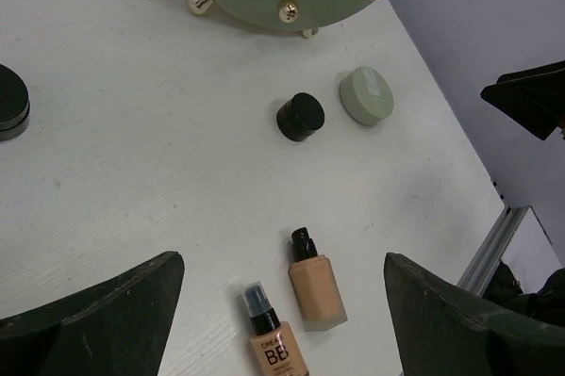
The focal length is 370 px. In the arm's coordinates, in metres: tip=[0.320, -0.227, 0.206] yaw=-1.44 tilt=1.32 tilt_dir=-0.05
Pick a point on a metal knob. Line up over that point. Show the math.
Metal knob: pixel (288, 8)
Where the gripper would land: (154, 312)
Gap right in the picture ≈ 0.070 m
Gap up in the picture ≈ 0.308 m
Picture right, in the arm's axes = (cos(yaw), sin(yaw)) = (cos(-1.44), sin(-1.44)) = (0.130, -0.991)
Picture up, in the arm's axes = (-sin(yaw), cos(yaw)) = (0.991, 0.130)
Move = gap right * picture right + gap up * picture up = 0.070 * (0.130, -0.991) + 0.308 * (0.991, 0.130) = (0.314, -0.029) m
Target = tip + move = (0.320, -0.227) + (0.314, -0.029) = (0.634, -0.256) m
Length of the move = sqrt(0.314^2 + (-0.029)^2) = 0.315 m
Lined up already (within 0.02 m)? 0.315 >= 0.02, so no
